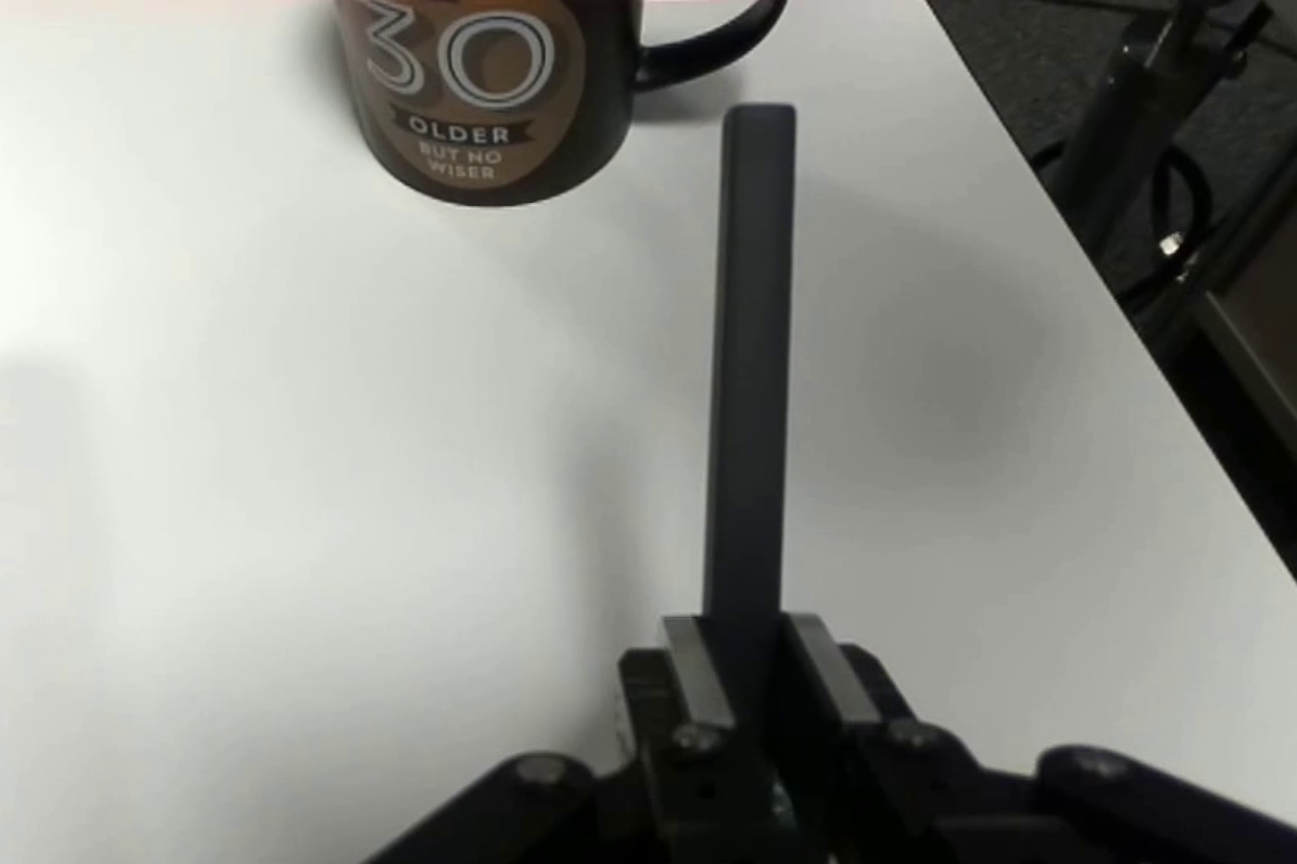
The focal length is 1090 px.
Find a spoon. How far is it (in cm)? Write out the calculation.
Pixel: (750, 349)
Endpoints: (741, 617), (761, 106)
Span in pixels = √((761 - 741)² + (617 - 106)²) = 511 px
Real span ≈ 7.8 cm
Distance = focal length × real span / span in pixels = 1090 × 7.8 / 511 = 16.6 cm
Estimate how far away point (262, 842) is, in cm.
24.5
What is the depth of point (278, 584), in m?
0.274
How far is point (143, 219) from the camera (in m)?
0.332
